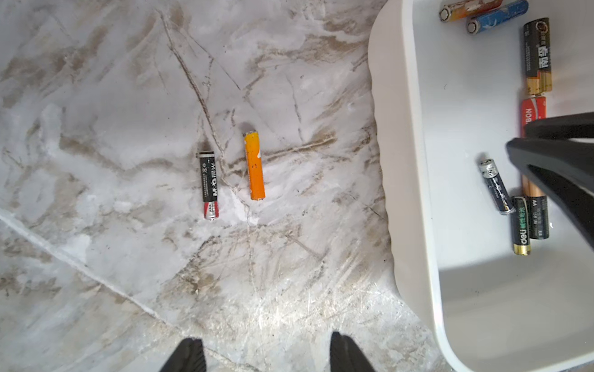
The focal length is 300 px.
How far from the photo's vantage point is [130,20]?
181 millimetres

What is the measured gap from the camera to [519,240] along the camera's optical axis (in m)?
0.259

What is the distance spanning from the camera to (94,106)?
182mm

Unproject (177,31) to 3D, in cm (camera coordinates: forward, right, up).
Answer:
(18.9, -7.8, 9.3)

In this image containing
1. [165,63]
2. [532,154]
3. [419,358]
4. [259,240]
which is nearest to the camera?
[532,154]

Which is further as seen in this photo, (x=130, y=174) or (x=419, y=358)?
(x=419, y=358)

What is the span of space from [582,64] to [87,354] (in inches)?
15.44

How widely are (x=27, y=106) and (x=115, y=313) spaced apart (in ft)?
0.449

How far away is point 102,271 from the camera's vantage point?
0.194 meters

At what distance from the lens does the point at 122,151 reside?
18.9 cm

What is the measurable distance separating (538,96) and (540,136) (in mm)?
105

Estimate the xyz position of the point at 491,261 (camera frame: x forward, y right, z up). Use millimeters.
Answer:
(262, 153, -56)

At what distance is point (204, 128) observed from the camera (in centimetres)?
19.9

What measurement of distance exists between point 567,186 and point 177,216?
0.708ft

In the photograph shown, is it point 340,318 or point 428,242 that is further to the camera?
point 340,318

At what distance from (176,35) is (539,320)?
1.023ft

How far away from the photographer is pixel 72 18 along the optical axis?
173 millimetres

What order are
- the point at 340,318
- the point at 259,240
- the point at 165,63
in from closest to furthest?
the point at 165,63, the point at 259,240, the point at 340,318

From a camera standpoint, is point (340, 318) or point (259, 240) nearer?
point (259, 240)

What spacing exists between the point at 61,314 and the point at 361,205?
0.716 ft

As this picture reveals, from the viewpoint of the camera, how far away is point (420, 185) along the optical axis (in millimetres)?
167

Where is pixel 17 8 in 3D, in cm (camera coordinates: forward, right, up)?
(16.6, -16.8, 10.0)

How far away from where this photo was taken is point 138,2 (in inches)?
7.14
